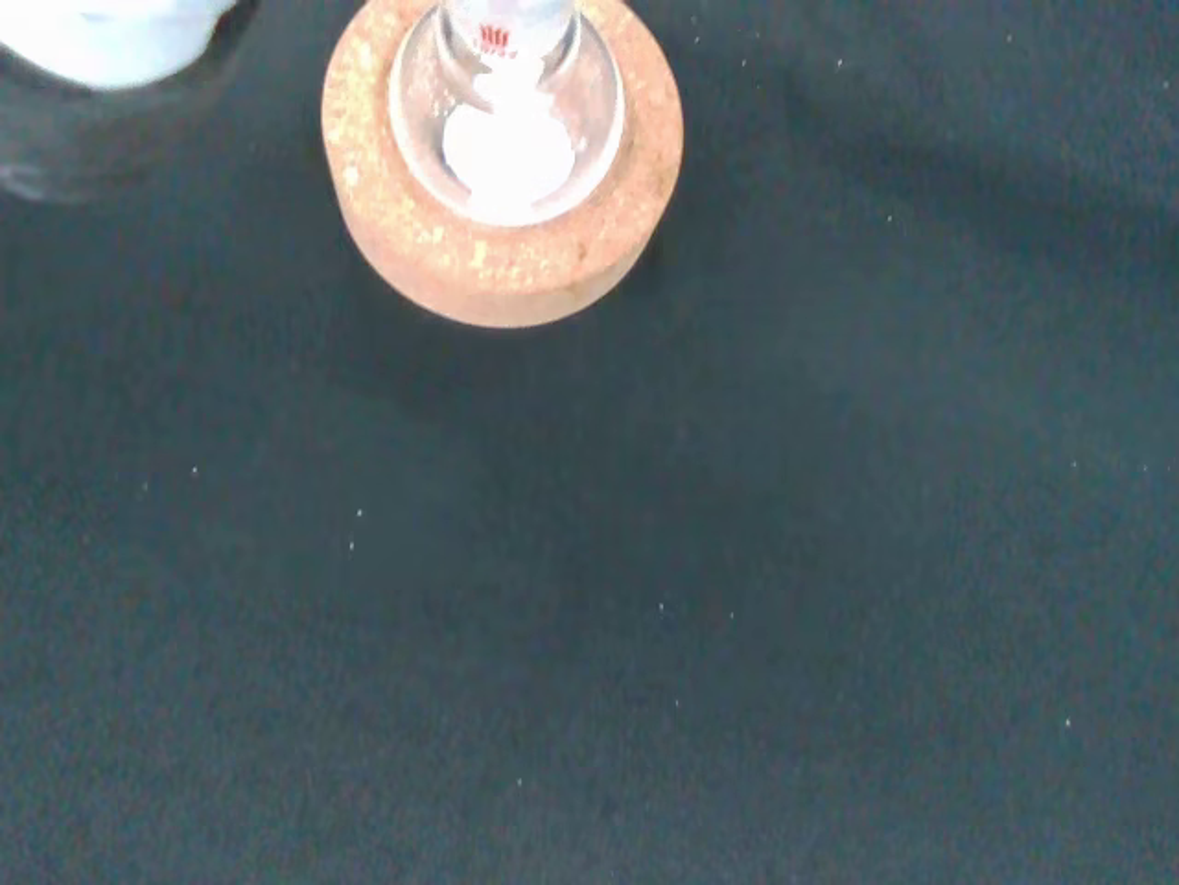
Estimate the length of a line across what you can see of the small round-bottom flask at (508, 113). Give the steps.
Actual span ≈ 4.9 cm
Endpoints: (391, 113), (625, 113)
Apparent span = 625 - 391 = 234 px
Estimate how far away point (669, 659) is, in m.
0.260
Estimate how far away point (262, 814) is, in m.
0.241
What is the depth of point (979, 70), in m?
0.298
